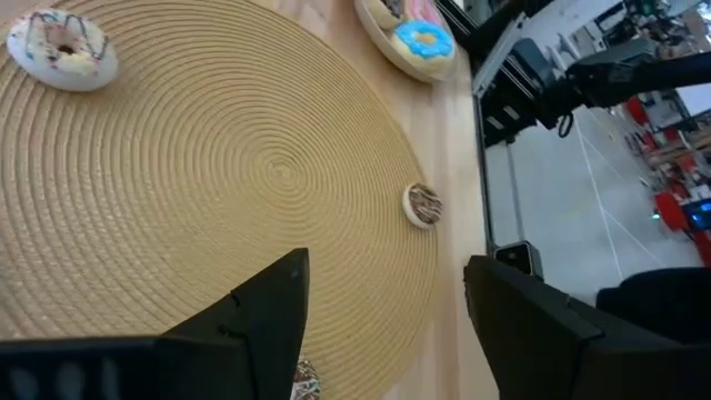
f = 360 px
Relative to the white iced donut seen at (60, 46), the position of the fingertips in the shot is lower.
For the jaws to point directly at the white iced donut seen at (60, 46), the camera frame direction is up.
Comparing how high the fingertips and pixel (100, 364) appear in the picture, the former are higher.
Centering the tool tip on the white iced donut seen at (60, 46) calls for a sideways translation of 18.3 centimeters left.
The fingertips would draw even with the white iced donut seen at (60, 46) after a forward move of 12.8 centimeters.
